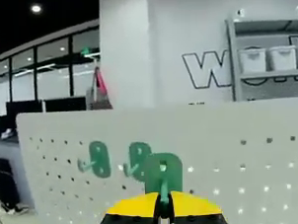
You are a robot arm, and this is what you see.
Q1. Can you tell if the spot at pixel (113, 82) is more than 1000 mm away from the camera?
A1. yes

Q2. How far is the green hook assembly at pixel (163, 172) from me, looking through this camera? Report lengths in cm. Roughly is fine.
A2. Around 13 cm.

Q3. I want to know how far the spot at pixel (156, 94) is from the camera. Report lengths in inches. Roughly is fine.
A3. The spot at pixel (156, 94) sits about 103 in away.

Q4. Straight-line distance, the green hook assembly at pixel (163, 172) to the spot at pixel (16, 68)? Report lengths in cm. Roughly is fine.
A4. Close to 527 cm.

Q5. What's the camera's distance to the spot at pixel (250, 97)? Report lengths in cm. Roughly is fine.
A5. I'd say 232 cm.

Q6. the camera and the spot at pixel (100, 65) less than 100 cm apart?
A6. no

